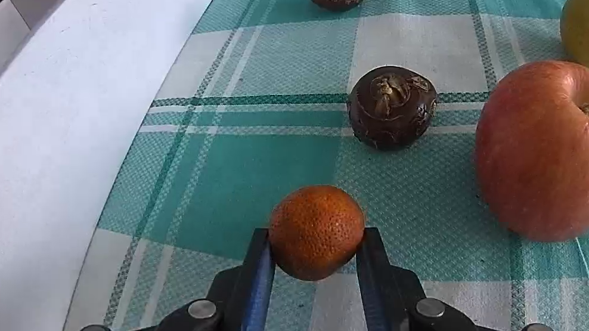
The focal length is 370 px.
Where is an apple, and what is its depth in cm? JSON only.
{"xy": [553, 150], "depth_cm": 9.7}
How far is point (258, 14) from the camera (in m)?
0.277
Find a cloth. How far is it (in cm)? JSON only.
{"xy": [428, 34], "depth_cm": 21.6}
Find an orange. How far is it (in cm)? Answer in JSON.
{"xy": [315, 232], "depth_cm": 11.1}
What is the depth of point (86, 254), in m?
0.173
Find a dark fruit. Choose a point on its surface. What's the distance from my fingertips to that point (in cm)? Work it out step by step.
Where the fingertips would meet: pixel (316, 247), depth ≈ 12.9 cm
Dark fruit: pixel (392, 107), depth ≈ 16.0 cm
Ahead = object depth − fingertip depth = 16.0 − 12.9 = 3.1 cm
Right of the fingertips ≈ 3.4 cm
Down from the fingertips ≈ -5.4 cm
Total distance = √(ahead² + right² + down²) = √(3.1² + 3.4² + (-5.4)²) = 7.1 cm
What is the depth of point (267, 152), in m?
0.188
